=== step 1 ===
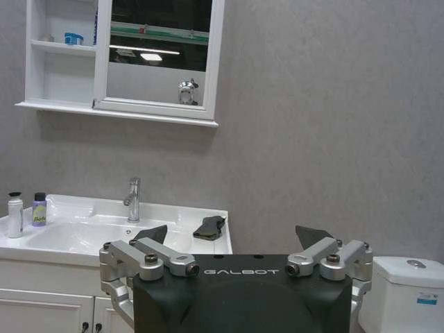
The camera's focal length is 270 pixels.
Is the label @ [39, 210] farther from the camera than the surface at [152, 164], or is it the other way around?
The surface at [152, 164] is farther.
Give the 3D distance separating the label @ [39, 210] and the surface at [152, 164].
approx 43.2 cm
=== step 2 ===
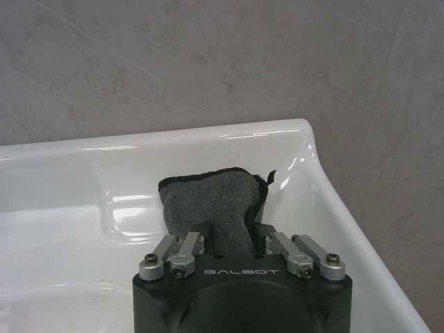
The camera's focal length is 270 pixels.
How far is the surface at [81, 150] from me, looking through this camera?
That's 26.4 cm.
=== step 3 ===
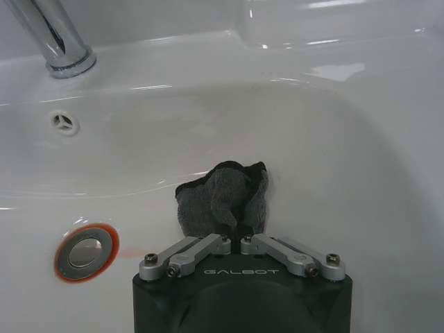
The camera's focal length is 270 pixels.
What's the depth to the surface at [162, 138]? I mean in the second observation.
Estimated at 26.4 cm.
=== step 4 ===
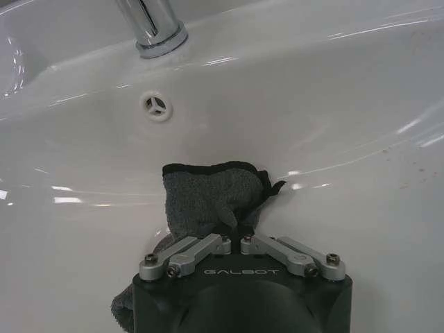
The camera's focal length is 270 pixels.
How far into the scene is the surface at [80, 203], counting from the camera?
Approximately 30.8 cm.
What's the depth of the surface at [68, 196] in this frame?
31.1 cm from the camera.
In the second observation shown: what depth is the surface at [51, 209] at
It's 28.2 cm away.
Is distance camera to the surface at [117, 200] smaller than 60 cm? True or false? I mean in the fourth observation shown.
True
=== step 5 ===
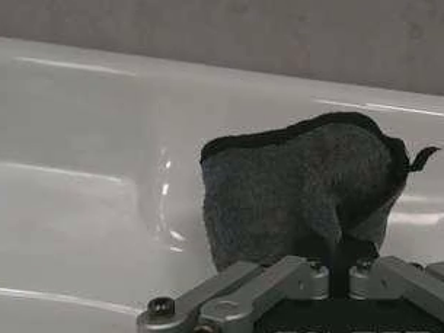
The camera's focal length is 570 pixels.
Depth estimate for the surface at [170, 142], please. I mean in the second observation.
About 26.5 cm.
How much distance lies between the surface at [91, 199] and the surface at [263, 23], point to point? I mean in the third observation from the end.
The distance is about 27.0 cm.
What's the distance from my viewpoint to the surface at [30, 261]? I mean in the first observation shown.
About 73.1 cm from the camera.
